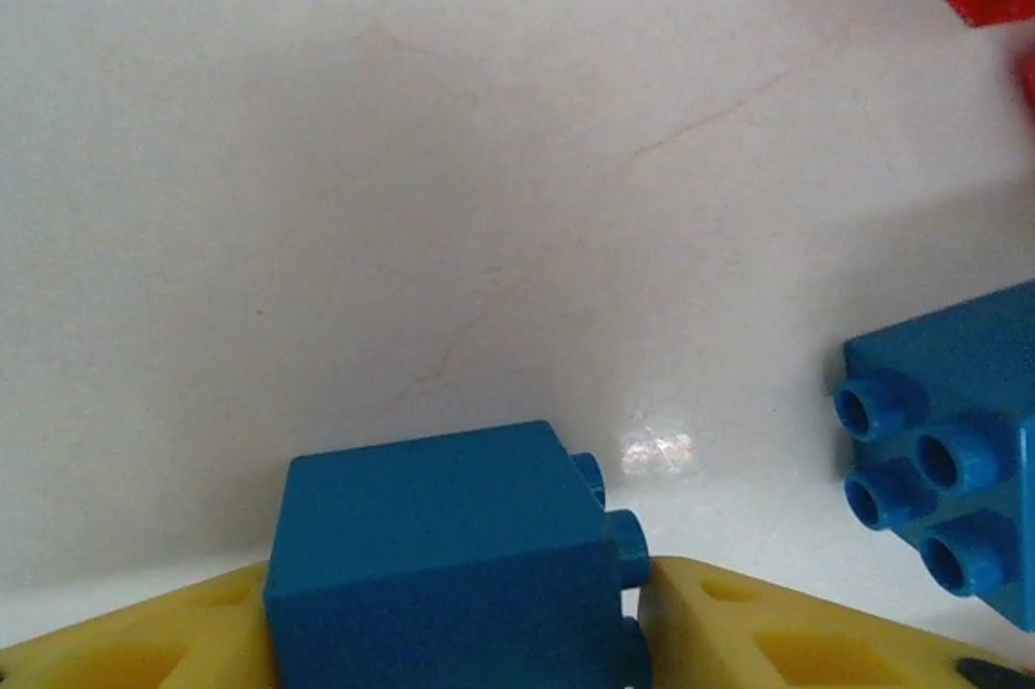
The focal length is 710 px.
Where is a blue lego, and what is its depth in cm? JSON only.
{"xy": [448, 575], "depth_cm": 7.4}
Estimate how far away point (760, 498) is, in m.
0.115
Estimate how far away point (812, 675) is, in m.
0.072
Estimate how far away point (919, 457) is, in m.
0.092
